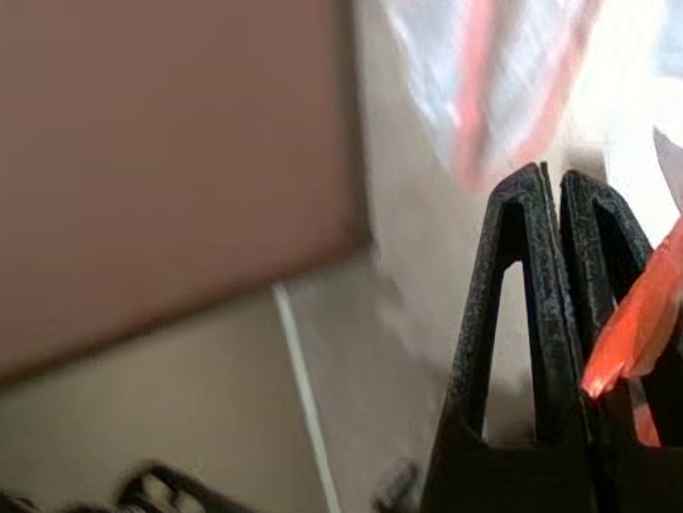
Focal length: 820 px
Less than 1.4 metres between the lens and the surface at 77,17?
yes

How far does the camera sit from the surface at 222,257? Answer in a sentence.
The camera is separated from the surface at 222,257 by 0.960 metres.

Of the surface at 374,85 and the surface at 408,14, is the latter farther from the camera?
no

